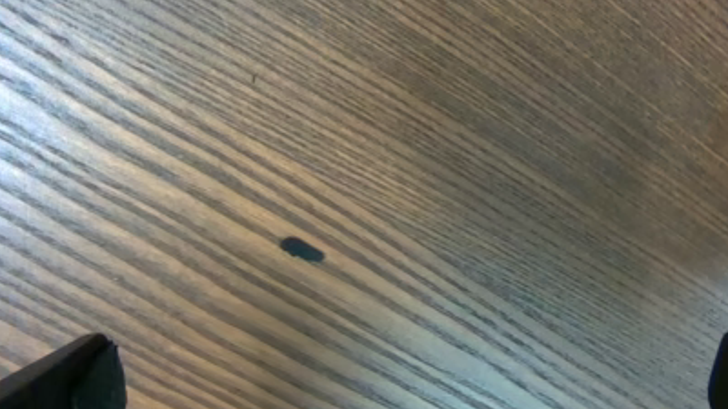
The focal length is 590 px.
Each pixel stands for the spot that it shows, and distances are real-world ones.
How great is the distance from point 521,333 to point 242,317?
0.286 feet

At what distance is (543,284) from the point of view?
182 millimetres

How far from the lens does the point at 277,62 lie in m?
0.15

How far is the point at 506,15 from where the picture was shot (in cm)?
14.6

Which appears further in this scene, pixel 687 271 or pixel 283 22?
pixel 687 271

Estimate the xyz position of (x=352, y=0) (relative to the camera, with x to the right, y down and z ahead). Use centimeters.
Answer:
(-0.3, -5.1, 14.4)

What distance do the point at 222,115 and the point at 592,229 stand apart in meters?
0.11

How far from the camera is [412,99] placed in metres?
0.15

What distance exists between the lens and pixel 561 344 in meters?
0.19

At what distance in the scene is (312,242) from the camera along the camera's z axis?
17.3cm

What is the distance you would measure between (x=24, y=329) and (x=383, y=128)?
0.12 metres

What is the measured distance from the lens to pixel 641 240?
6.96 inches

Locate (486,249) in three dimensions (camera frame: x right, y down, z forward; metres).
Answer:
(0.037, 0.013, 0.176)

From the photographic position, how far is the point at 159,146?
6.26 inches

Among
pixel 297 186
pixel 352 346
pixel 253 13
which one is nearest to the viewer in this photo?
pixel 253 13

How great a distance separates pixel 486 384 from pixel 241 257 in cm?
9.1

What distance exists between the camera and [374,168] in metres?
0.16

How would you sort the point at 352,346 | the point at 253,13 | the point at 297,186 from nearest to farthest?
1. the point at 253,13
2. the point at 297,186
3. the point at 352,346

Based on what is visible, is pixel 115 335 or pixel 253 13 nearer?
pixel 253 13

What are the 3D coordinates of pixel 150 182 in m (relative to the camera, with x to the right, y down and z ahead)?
(-0.057, -0.006, 0.163)

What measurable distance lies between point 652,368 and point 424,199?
105 millimetres

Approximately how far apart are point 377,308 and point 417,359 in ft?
0.08

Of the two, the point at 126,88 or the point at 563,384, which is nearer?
the point at 126,88
